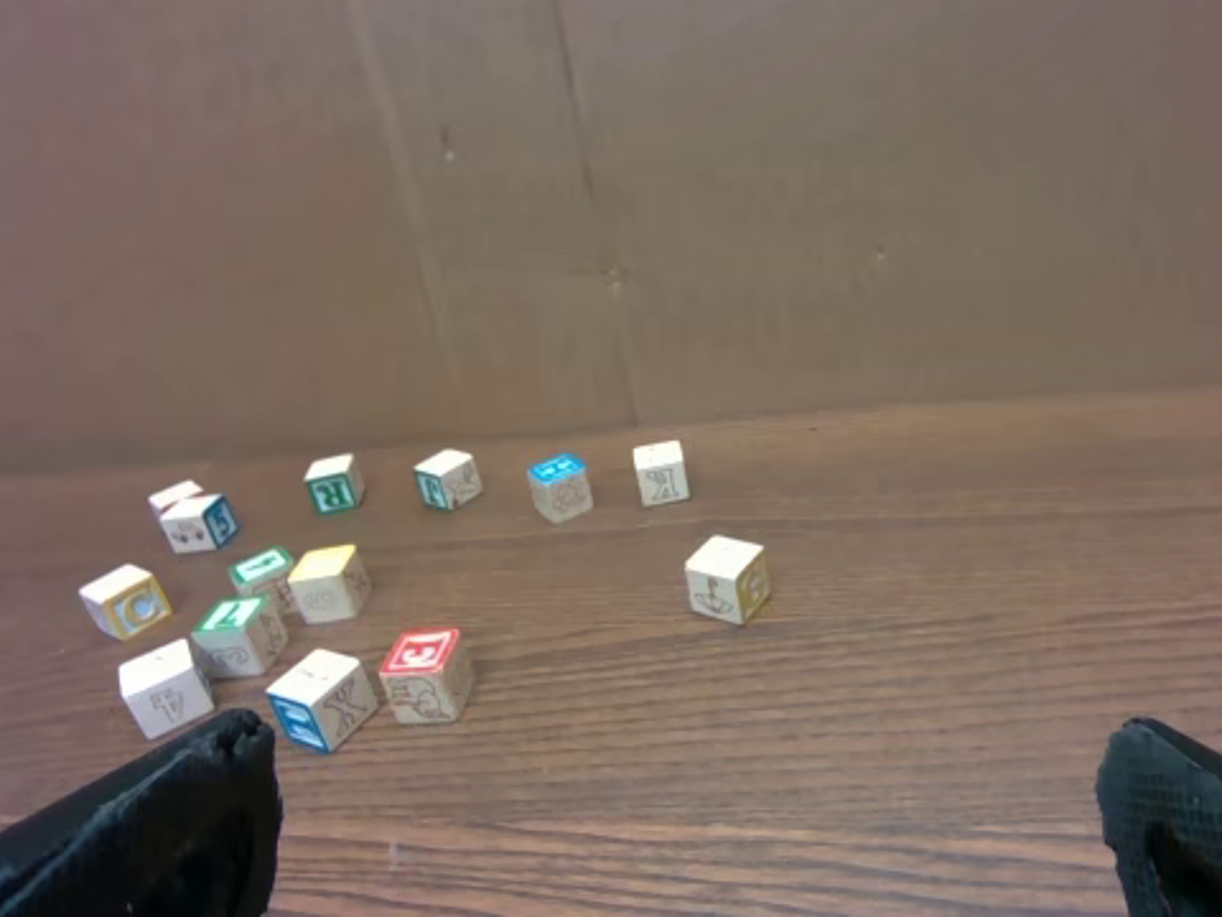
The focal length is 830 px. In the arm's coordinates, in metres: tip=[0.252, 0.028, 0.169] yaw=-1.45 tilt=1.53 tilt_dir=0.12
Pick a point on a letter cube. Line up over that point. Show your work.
Letter cube: pixel (322, 696)
Where the gripper would land: below the image
Gap right in the image ≈ -0.194 m
Gap up in the image ≈ 0.204 m
Image right, in the arm's axes = (cos(yaw), sin(yaw)) = (cos(-1.45), sin(-1.45)) = (0.121, -0.993)
Image up, in the arm's axes = (-sin(yaw), cos(yaw)) = (0.993, 0.121)
Move = gap right * image right + gap up * image up = -0.194 * (0.121, -0.993) + 0.204 * (0.993, 0.121) = (0.179, 0.217) m
New position = tip + move = (0.252, 0.028) + (0.179, 0.217) = (0.431, 0.245) m
Length of the move = sqrt(0.179^2 + 0.217^2) = 0.281 m
Lined up before moving (within 0.02 m)? 0.281 >= 0.02, so no
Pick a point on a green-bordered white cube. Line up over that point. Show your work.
Green-bordered white cube: pixel (238, 638)
Where the gripper would land: below the image
Gap right in the image ≈ -0.265 m
Gap up in the image ≈ 0.261 m
Image right, in the arm's axes = (cos(yaw), sin(yaw)) = (cos(-1.45), sin(-1.45)) = (0.121, -0.993)
Image up, in the arm's axes = (-sin(yaw), cos(yaw)) = (0.993, 0.121)
Move = gap right * image right + gap up * image up = -0.265 * (0.121, -0.993) + 0.261 * (0.993, 0.121) = (0.227, 0.295) m
New position = tip + move = (0.252, 0.028) + (0.227, 0.295) = (0.479, 0.323) m
Length of the move = sqrt(0.227^2 + 0.295^2) = 0.372 m
Lined up before moving (within 0.02 m)? 0.372 >= 0.02, so no
